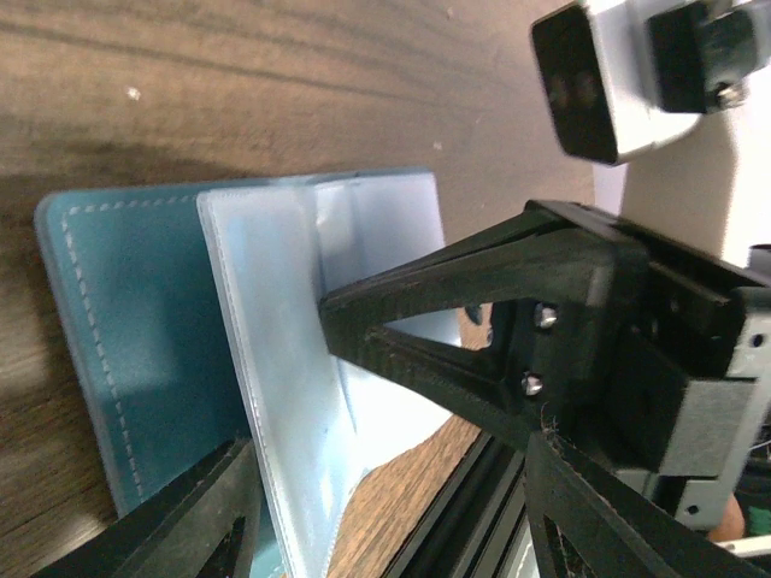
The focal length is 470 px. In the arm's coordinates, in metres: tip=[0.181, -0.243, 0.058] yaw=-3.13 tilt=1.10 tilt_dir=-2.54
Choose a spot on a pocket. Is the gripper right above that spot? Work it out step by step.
Pocket: at (278, 363)
Going straight down, the gripper lands at: (292, 448)
Error right in the image ≈ -0.002 m
Error up in the image ≈ 0.020 m
Image right, in the arm's axes = (cos(yaw), sin(yaw)) = (cos(-3.13), sin(-3.13)) = (-1.000, -0.012)
Image up, in the arm's axes = (-sin(yaw), cos(yaw)) = (0.012, -1.000)
Move = error right * image right + error up * image up = -0.002 * (-1.000, -0.012) + 0.020 * (0.012, -1.000) = (0.002, -0.020) m
New position = tip + move = (0.181, -0.243) + (0.002, -0.020) = (0.183, -0.263) m
Distance to move = sqrt(0.002^2 + (-0.020)^2) = 0.02010 m
Lined up (within 0.02 m)? 0.02010 >= 0.02, so no
